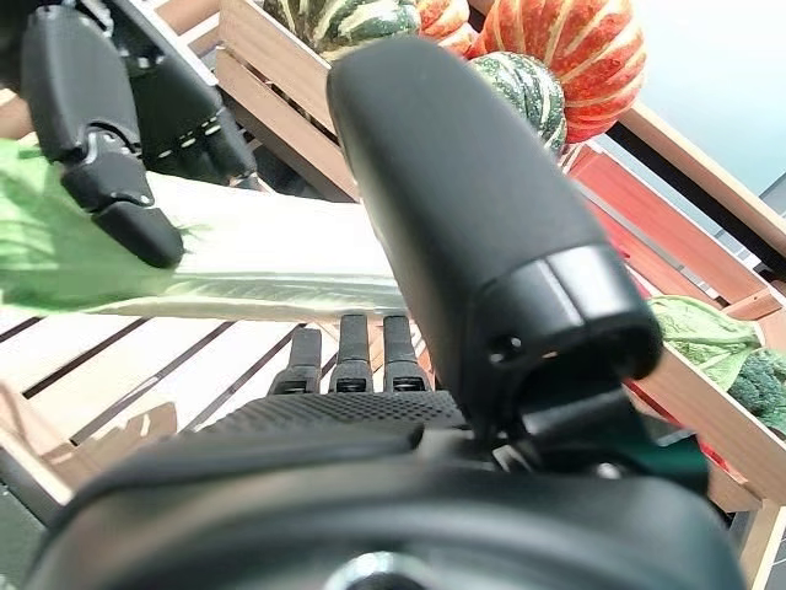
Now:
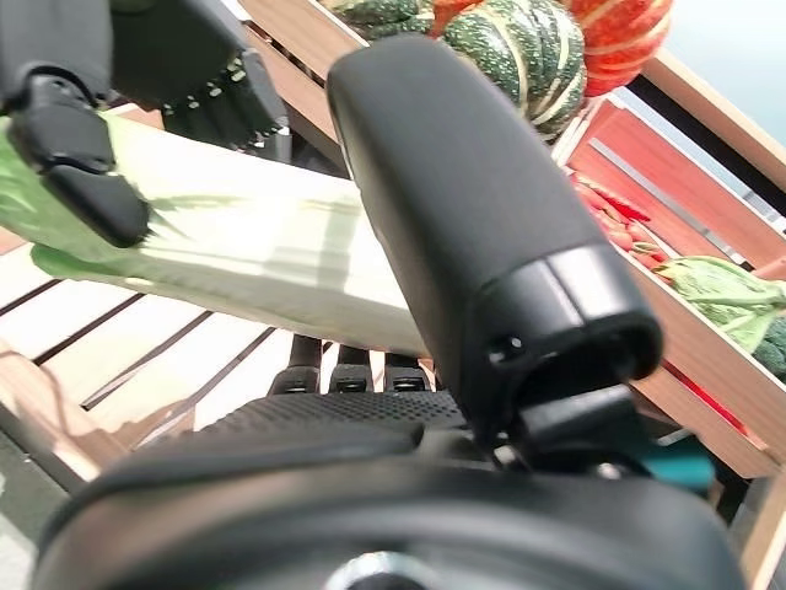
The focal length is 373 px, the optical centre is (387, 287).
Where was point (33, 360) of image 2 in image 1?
[22, 393]
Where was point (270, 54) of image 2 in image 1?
[271, 98]
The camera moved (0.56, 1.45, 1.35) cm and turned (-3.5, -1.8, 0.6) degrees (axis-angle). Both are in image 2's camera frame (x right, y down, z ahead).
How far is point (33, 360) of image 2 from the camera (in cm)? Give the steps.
Match in image 1: (22, 393)
Lens distortion: small
Corrected for the turn = (22, 393) rotated by (3.5, 1.8, -0.6) degrees = (50, 370)
Shift in x = 50 - 33 = 17 px
Pixels from centre = 50 - 387 = -337 px
Depth = (focal length * move right - pixels from centre * move ahead) / shift = (373 * 0.56 - (-337) * 1.35) / 17 = (208.88 - (-454.95)) / 17 = 663.83 / 17 = 39.0 cm
